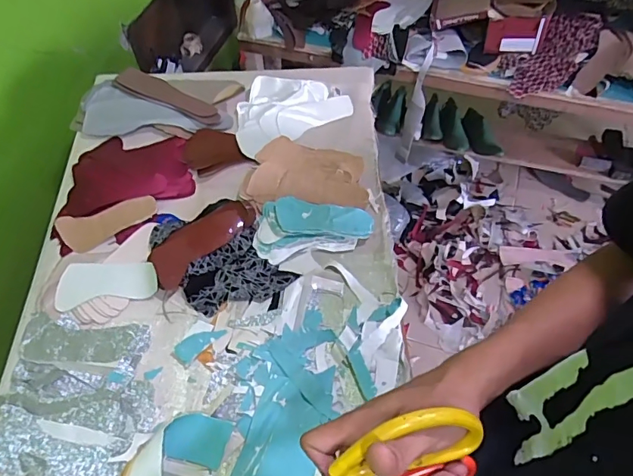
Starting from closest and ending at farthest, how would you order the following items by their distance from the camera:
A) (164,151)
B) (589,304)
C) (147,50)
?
(589,304), (164,151), (147,50)

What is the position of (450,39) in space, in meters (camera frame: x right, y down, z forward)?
(0.356, -0.530, 1.252)

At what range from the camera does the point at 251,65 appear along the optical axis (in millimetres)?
1448

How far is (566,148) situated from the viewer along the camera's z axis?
5.316 ft

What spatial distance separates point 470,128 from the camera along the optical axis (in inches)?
63.66

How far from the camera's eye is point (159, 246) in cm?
77.9

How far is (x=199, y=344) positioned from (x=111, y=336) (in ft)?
0.45

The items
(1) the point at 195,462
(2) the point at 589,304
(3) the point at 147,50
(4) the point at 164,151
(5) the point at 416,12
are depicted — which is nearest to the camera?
(2) the point at 589,304

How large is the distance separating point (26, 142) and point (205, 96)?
0.47m

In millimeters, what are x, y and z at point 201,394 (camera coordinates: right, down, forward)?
(-167, 228, 685)

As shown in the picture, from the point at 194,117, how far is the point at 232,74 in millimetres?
163

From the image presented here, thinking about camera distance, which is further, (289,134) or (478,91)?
(478,91)

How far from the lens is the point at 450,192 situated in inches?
68.56

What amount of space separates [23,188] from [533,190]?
1.73 meters

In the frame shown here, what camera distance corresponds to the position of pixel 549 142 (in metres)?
1.64

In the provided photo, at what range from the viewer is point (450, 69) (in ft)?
4.13

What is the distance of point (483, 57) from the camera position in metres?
1.26

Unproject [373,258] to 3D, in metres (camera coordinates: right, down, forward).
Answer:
(0.100, 0.035, 0.823)

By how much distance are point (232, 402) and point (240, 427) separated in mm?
39

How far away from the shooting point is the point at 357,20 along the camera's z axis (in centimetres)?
119.0

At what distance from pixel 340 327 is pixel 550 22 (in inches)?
39.73

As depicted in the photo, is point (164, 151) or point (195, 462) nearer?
point (195, 462)

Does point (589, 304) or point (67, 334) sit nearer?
point (589, 304)
